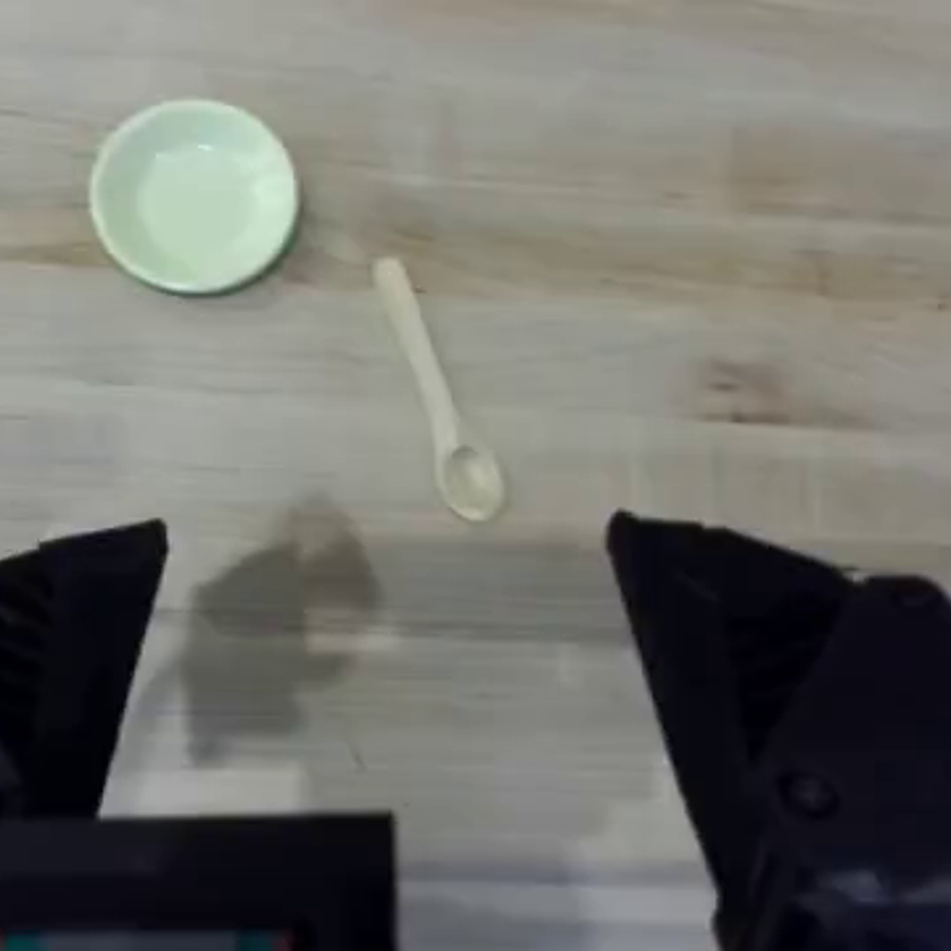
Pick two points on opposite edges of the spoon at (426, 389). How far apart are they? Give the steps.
Actual size ~ 10.9 cm
Edge pixels: (370, 271), (489, 519)
Size in the image = sqrt((489 - 370)**2 + (519 - 271)**2) = 275 px
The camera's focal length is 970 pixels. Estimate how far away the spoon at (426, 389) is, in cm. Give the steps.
Distance = focal length * actual size / size in the image = 970 * 10.9 / 275 = 38.4 cm
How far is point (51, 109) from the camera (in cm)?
38.7
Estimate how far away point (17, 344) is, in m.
0.37
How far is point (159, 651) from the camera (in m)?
0.36
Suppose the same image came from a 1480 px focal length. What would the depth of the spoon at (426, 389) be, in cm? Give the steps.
Distance = focal length * actual size / size in the image = 1480 * 10.9 / 275 = 58.7 cm
